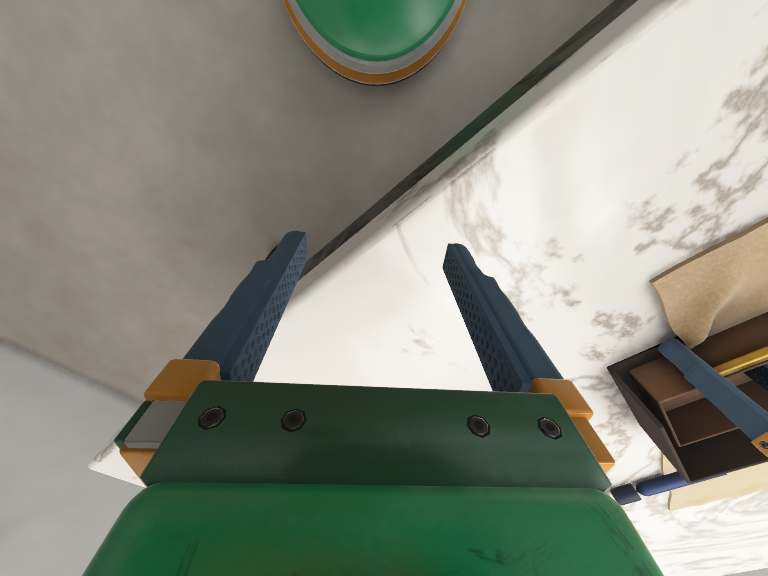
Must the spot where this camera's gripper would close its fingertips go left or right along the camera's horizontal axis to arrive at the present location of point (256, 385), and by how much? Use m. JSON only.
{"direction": "left", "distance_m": 0.023}

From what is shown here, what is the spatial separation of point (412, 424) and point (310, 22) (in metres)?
0.762

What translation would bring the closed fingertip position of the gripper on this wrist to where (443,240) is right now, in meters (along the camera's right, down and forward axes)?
(0.052, -0.016, 0.061)

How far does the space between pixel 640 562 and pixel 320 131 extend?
96.1cm

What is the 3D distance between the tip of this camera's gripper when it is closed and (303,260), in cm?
4.3

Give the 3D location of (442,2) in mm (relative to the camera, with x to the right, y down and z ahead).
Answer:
(112, -549, 543)

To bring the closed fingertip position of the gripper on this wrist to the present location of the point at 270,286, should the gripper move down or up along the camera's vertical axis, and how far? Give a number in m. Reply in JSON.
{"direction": "down", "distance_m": 0.022}

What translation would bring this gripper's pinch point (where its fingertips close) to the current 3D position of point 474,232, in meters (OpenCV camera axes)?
(0.076, -0.022, 0.058)

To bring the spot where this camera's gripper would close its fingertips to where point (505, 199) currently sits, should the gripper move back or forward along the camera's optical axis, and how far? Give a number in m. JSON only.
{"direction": "forward", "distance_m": 0.045}

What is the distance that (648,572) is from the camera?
4.0 centimetres

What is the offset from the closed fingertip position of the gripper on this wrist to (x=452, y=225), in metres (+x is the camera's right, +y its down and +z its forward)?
(0.058, -0.027, 0.055)

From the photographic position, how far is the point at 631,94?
0.177m

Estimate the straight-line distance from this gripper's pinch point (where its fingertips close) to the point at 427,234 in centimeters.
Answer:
7.3

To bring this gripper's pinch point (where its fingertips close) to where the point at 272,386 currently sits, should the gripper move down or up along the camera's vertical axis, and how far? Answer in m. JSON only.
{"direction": "down", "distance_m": 0.043}

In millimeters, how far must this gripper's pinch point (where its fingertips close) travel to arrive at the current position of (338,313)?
116

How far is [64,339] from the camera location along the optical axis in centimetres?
124.1

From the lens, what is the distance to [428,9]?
0.548 meters

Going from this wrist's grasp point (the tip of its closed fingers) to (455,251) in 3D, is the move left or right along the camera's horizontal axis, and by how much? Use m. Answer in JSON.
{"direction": "right", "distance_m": 0.043}

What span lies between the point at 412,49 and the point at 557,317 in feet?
2.029

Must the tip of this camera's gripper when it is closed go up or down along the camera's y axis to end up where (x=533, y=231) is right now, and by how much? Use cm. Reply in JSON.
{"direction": "up", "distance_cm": 2.3}
